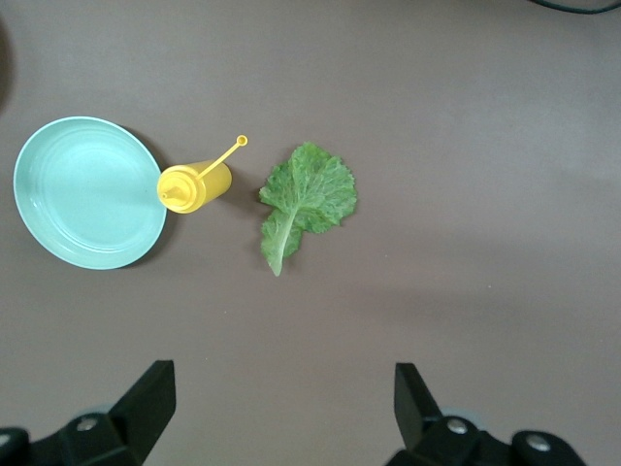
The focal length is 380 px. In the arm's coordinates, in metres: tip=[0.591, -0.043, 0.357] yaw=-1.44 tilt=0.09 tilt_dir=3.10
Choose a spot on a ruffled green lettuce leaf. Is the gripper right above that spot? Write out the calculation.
Ruffled green lettuce leaf: pixel (306, 200)
Going straight down, the gripper lands at: (305, 227)
Gap right in the picture ≈ 0.001 m
Gap up in the picture ≈ 0.038 m
Picture right, in the arm's axes = (cos(yaw), sin(yaw)) = (cos(-1.44), sin(-1.44)) = (0.130, -0.991)
Picture up, in the arm's axes = (-sin(yaw), cos(yaw)) = (0.991, 0.130)
Move = gap right × picture right + gap up × picture up = 0.001 × (0.130, -0.991) + 0.038 × (0.991, 0.130) = (0.038, 0.004) m
Goal = tip + move = (0.591, -0.043) + (0.038, 0.004) = (0.629, -0.039) m
Distance to move = √(0.038² + 0.004²) = 0.038 m
Lined up (within 0.02 m)? 0.038 ≥ 0.02, so no
